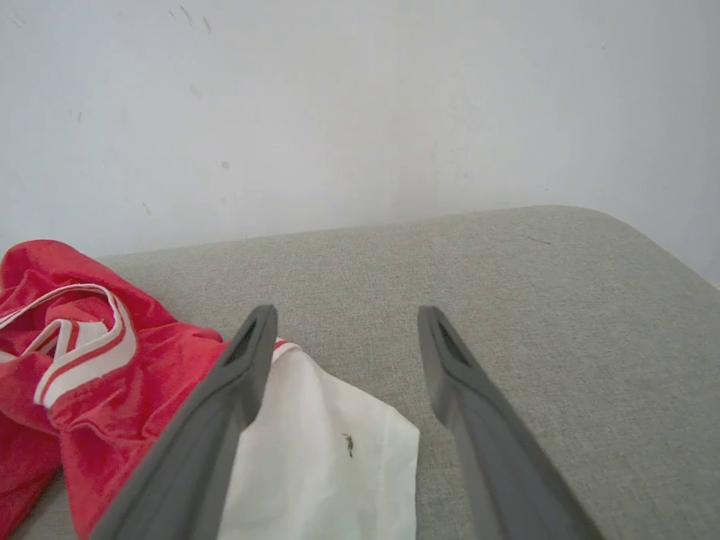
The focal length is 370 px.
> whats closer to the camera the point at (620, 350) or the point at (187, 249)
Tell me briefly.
The point at (620, 350).
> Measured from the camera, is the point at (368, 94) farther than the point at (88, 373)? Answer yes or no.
yes
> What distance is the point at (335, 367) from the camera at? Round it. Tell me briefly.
About 9 inches from the camera.
